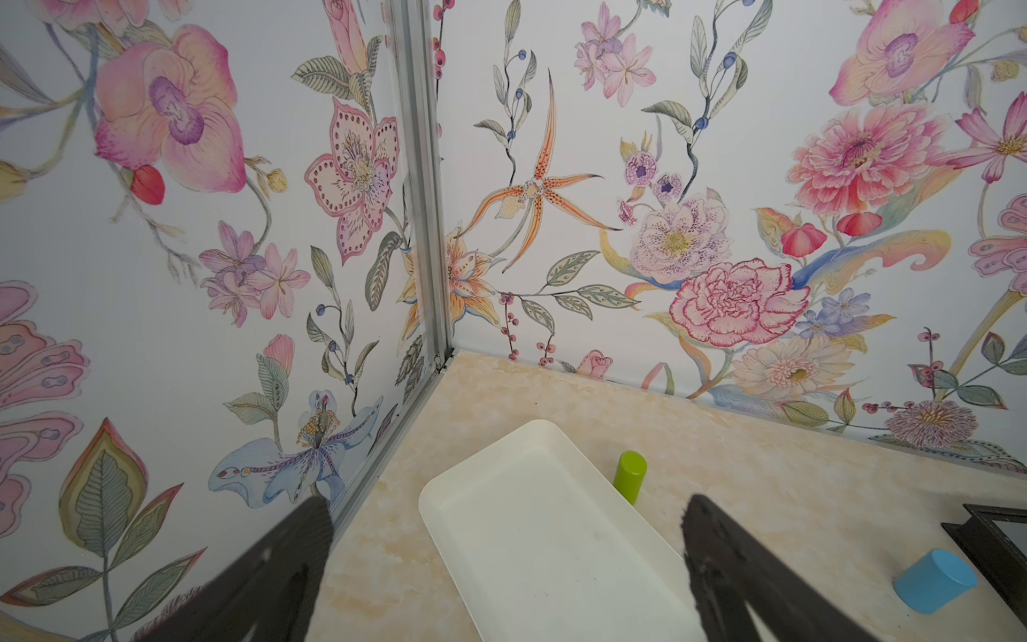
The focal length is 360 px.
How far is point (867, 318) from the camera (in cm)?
45.6
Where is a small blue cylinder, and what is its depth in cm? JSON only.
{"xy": [928, 589], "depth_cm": 33.5}
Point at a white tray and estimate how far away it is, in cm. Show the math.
Location: (561, 567)
Edges: (466, 605), (643, 518)
Apparent span = √((643 − 466)² + (605 − 518)²) = 197 px
Real span ≈ 19.2 cm
Depth = focal length × real span / apparent span = 360 × 19.2 / 197 = 35.1 cm
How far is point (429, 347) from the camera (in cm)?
64.9
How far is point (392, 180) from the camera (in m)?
0.469
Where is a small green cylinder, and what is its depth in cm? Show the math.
Location: (633, 466)
Edges: (622, 495), (637, 452)
Apparent span = √((637 − 622)² + (495 − 452)²) = 46 px
Real span ≈ 4.9 cm
Depth = focal length × real span / apparent span = 360 × 4.9 / 46 = 38.3 cm
